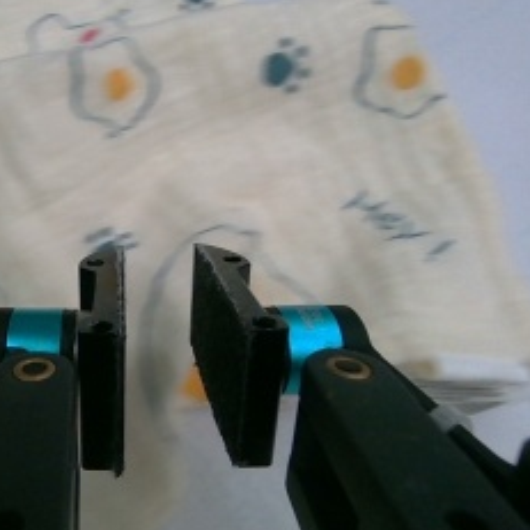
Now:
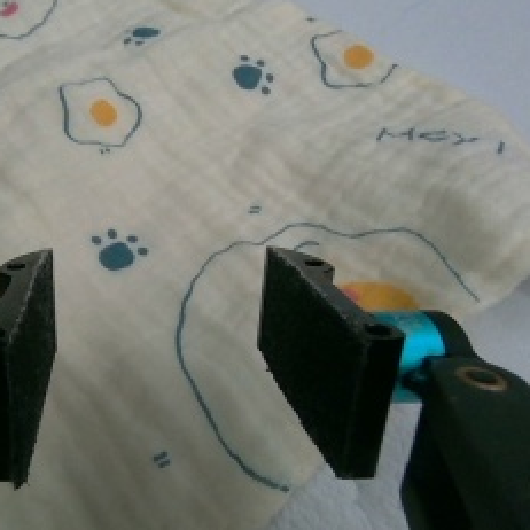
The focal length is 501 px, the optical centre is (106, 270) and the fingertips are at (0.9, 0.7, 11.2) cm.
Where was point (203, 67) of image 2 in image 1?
[236, 45]
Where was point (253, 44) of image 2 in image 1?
[304, 23]
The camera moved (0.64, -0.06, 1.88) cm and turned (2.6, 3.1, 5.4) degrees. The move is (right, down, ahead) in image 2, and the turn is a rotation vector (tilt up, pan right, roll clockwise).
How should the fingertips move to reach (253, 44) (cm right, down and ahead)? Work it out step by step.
In image 1: (304, 23)
Lens distortion: small
Without the rotation = (304, 23) rotated by (-2.6, -3.1, -5.4) degrees = (248, 39)
Parallax in x = 248 - 253 = -5 px, too small to triangulate
Depth: about 18.8 cm
Right of the camera = (x - centre x) * depth / focal length = (253 - 106) * 18.8 / 501 = 5.5 cm
Down from the camera = (y - centre y) * depth / focal length = (44 - 270) * 18.8 / 501 = -8.5 cm
From the fingertips = (right, down, depth) - fingertips = (5.5, -8.5, 18.8) - (0.9, 0.7, 11.2) = (4.6, -9.2, 7.6) cm
Between the fingers? no
